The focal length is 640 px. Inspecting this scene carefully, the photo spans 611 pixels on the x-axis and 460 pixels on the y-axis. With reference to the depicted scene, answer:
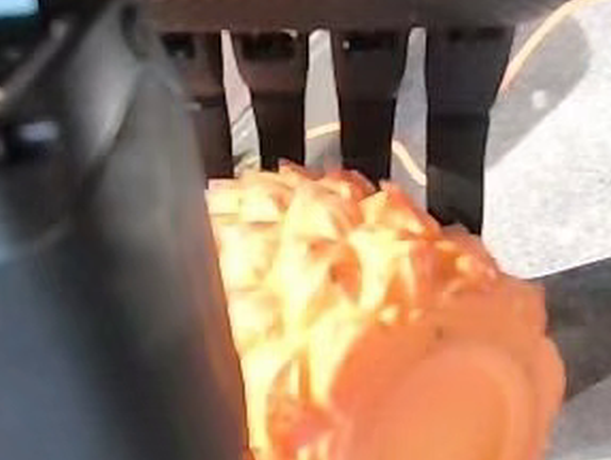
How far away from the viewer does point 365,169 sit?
15.0cm

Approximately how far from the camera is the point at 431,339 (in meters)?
0.120

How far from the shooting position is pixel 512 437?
12.8 centimetres

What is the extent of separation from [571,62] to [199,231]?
58.3 cm

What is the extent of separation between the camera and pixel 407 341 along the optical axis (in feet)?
0.389

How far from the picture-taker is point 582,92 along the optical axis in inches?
22.13

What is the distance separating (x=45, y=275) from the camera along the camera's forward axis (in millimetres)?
57

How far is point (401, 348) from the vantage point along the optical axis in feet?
0.388

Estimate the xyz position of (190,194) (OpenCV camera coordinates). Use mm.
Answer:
(-12, -4, 69)

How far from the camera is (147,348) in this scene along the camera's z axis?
65 millimetres

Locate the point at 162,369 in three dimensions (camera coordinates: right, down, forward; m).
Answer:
(-0.015, 0.014, 0.068)

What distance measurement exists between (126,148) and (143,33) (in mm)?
12

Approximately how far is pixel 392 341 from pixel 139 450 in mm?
59

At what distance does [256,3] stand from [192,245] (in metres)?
0.030

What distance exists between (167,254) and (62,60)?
0.022 m

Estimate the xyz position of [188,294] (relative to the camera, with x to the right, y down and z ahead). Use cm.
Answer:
(-1.3, 0.7, 7.0)

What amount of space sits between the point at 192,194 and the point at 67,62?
0.020m

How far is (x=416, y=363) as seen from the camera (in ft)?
0.392
